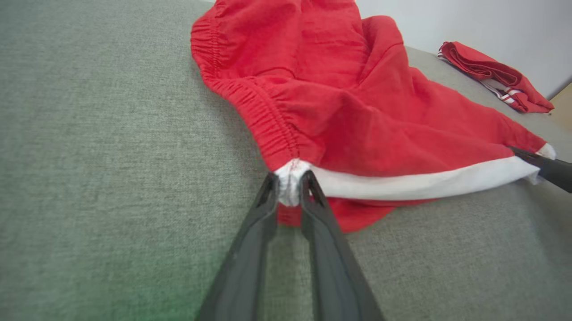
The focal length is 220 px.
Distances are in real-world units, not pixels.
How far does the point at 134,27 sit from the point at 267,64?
125 millimetres

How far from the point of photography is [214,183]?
10.4 centimetres

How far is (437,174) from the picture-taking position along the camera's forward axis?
13.7cm

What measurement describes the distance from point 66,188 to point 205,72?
90mm

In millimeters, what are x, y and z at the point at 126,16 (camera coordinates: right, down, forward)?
(-135, -119, 181)

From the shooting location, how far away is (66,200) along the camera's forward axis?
0.084m

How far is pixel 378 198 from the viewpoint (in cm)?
12.1

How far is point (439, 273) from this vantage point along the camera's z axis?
11.0 cm

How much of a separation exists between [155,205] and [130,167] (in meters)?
0.023

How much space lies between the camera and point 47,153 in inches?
3.61

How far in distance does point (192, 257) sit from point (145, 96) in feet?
0.307

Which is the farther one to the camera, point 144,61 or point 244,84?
point 144,61

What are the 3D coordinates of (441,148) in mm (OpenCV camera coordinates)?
(110, -4, 147)

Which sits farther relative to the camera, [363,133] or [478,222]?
[478,222]

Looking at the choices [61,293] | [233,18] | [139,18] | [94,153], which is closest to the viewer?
[61,293]

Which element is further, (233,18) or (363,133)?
(233,18)

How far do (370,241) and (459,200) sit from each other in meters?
0.085

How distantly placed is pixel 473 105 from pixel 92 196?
28.9 centimetres

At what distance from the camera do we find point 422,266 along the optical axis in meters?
0.110

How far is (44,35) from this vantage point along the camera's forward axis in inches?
5.48

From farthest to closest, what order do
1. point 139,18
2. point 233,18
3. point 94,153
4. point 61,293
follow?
1. point 139,18
2. point 233,18
3. point 94,153
4. point 61,293

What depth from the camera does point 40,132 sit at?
0.096m

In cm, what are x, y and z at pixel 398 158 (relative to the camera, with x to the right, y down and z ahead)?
(6.6, 0.3, 12.3)
